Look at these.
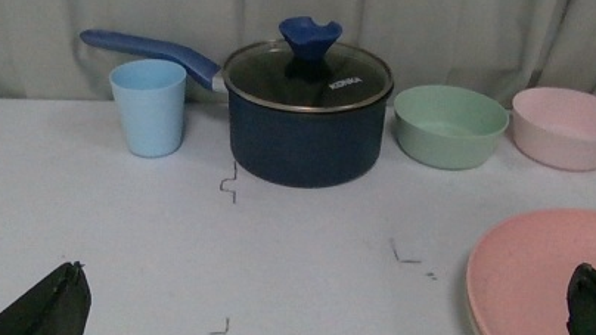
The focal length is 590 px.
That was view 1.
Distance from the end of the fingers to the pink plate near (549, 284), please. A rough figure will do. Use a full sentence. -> Measured at the fingertips, my distance to the pink plate near (549, 284) is 42 cm.
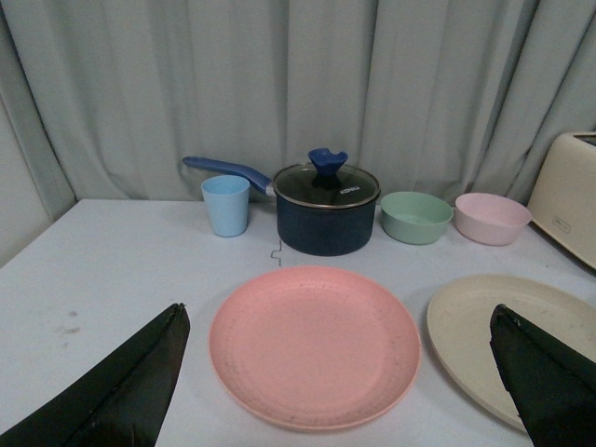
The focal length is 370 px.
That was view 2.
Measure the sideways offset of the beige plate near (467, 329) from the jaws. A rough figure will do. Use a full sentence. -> The lateral move that lines the hand up with the beige plate near (467, 329) is 19 cm to the right.
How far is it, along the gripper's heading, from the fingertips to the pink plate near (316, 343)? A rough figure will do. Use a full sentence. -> In the pointing direction, the distance still to close between the jaws and the pink plate near (316, 343) is 23 cm.
